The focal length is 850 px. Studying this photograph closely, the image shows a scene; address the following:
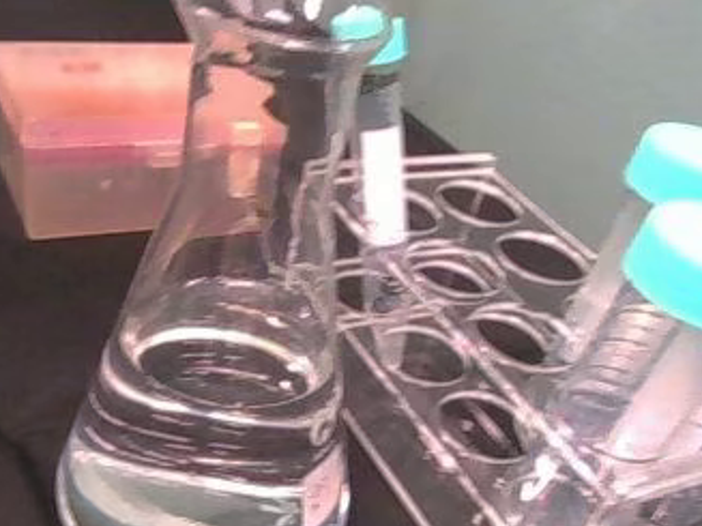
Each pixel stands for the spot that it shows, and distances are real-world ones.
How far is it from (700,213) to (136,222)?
9.48 inches

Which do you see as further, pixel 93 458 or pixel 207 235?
pixel 93 458

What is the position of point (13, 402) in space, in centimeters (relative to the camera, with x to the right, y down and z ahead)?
(-11.1, 4.5, 26.5)

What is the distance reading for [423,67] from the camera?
112.5 centimetres

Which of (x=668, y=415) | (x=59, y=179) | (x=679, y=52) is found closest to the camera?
(x=668, y=415)

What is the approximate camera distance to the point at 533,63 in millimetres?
969

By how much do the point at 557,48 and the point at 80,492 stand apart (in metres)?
0.829

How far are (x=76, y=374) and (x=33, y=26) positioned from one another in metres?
0.344

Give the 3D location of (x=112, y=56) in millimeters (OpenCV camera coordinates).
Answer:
(-109, -94, 386)

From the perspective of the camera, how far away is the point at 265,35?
0.499 ft

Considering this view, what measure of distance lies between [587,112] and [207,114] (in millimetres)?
799

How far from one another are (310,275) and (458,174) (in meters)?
0.141

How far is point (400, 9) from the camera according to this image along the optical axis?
1154mm

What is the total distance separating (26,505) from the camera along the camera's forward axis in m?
0.231

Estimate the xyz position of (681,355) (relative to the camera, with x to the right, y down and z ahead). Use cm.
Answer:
(7.2, 2.1, 19.3)

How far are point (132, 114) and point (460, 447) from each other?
0.631ft

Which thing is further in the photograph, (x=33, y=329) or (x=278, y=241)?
(x=33, y=329)

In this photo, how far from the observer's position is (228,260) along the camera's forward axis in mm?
187

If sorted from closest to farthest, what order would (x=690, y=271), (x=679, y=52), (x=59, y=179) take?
1. (x=690, y=271)
2. (x=59, y=179)
3. (x=679, y=52)

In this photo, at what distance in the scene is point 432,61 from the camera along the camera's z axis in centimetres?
111.1

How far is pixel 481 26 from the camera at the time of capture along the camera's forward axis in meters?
1.030

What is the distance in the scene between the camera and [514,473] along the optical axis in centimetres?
23.6

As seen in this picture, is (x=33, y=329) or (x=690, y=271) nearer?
(x=690, y=271)
